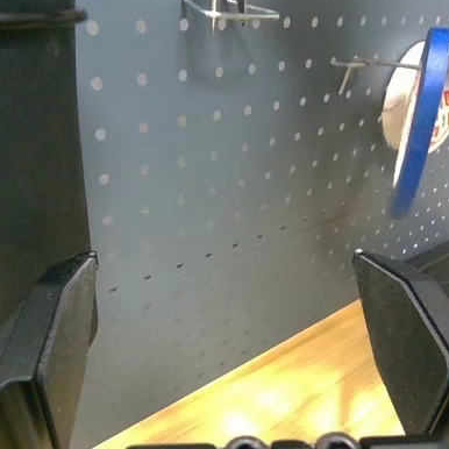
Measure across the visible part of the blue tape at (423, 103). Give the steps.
True span ~ 12.0 cm
Edge pixels: (397, 218), (441, 28)
Apparent span = sqrt((441 - 397)**2 + (218 - 28)**2) = 195 px
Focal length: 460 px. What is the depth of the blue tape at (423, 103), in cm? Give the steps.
Distance = focal length * true span / apparent span = 460 * 12.0 / 195 = 28.3 cm
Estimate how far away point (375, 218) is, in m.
0.449
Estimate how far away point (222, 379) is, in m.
0.406
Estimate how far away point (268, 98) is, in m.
0.291
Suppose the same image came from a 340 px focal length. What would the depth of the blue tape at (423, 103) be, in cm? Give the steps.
Distance = focal length * true span / apparent span = 340 * 12.0 / 195 = 20.9 cm
